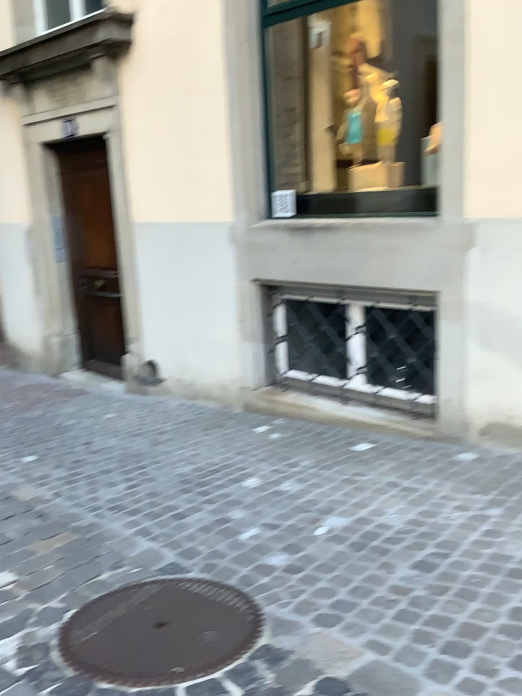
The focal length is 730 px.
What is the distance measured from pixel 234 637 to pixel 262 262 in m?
2.90

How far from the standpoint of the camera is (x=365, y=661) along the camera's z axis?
2338 mm

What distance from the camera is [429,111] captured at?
3984mm

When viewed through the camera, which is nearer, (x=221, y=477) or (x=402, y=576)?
(x=402, y=576)

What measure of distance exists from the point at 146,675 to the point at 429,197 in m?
2.88

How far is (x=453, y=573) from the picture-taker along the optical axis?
9.21 feet

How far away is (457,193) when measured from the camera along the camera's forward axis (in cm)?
385

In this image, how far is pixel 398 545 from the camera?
10.1 feet

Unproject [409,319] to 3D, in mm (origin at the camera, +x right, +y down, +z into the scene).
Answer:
(875, -165, 4329)

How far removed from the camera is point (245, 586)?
2.90 meters

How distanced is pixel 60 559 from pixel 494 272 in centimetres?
256

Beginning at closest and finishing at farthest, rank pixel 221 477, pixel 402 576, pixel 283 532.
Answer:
pixel 402 576 < pixel 283 532 < pixel 221 477

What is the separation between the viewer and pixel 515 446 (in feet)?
13.0

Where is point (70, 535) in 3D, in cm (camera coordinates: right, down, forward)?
(-91, 90, 349)

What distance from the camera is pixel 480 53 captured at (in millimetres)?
3634

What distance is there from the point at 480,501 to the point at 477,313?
3.41 ft

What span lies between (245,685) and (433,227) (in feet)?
8.66

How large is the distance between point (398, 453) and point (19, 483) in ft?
7.32

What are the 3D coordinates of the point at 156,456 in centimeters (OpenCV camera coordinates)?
(-66, 69, 461)

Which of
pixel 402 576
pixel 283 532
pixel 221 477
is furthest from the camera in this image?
pixel 221 477

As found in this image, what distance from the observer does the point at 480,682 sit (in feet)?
7.18
